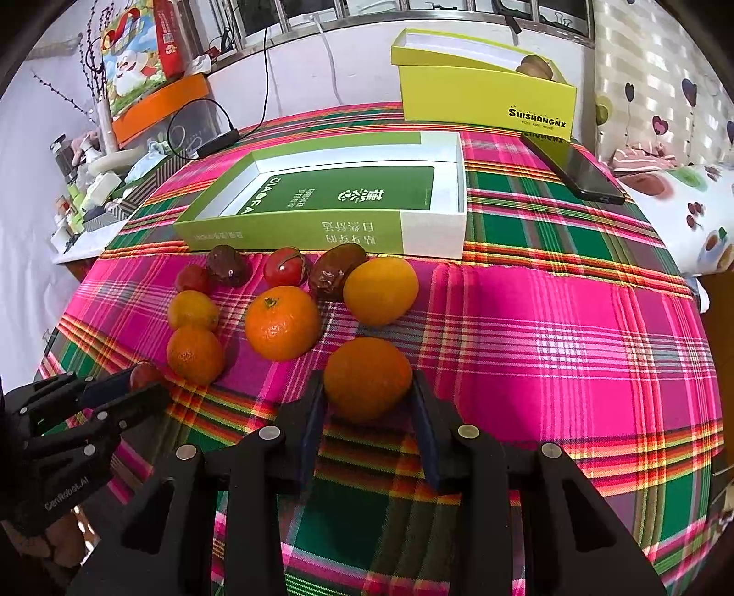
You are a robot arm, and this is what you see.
**Can you tell if the open green-and-white box at [431, 234] is closer to the camera than the yellow box at [486, 101]?**
yes

**Can you tell if the point at [297, 538] is closer to the camera than the dark phone at [574, 172]?**
yes

**Can you tell if the orange at [367, 378] is closer to the camera than the yellower citrus at [381, 290]?**
yes

**Can you tell if the point at [362, 85] is closer to the camera than the point at [546, 122]?**
no

**Can you tell if the point at [252, 496] is closer to the camera than the point at [353, 202]?**
yes

**Can you tell if the point at [276, 174] is closer to the camera than the point at [267, 299]?**
no

**need distance the point at [297, 538] to the dark phone at [574, 172]**
0.375 meters

**What is the true 3D distance from the open green-and-white box at [431, 234] to the yellower citrus at [381, 290]?**
0.055 meters

